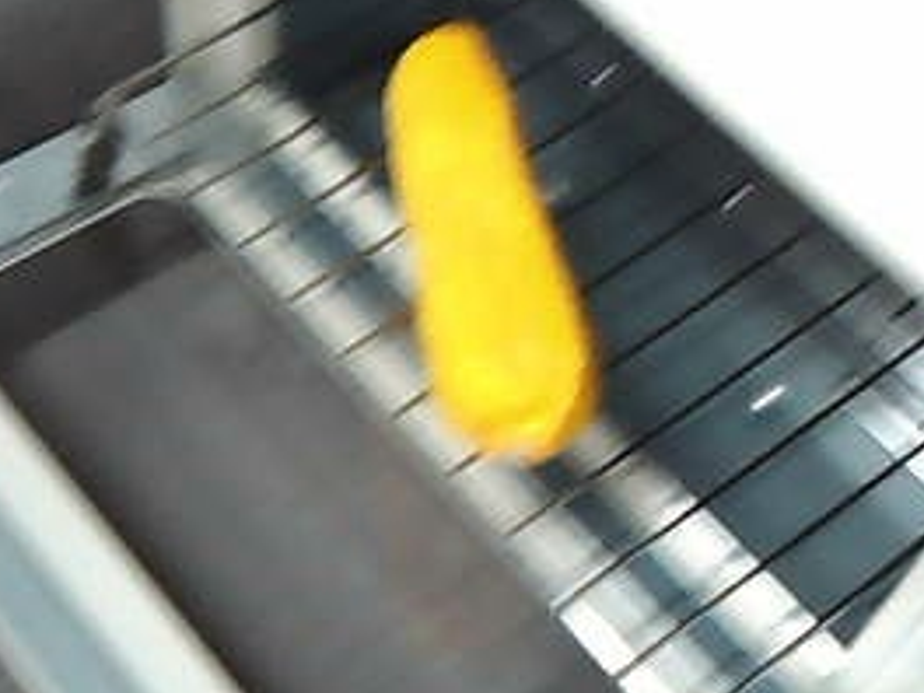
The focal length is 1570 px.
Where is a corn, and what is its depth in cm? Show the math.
Location: (491, 292)
Endpoints: (411, 267), (555, 224)
Span in the image = √((555 − 411)² + (267 − 224)²) = 150 px
Real span ≈ 3.8 cm
Distance from the camera = focal length × real span ÷ span in the image = 1570 × 3.8 ÷ 150 = 39.8 cm
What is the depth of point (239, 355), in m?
0.514
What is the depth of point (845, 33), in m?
0.317
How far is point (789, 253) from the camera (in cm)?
52.0
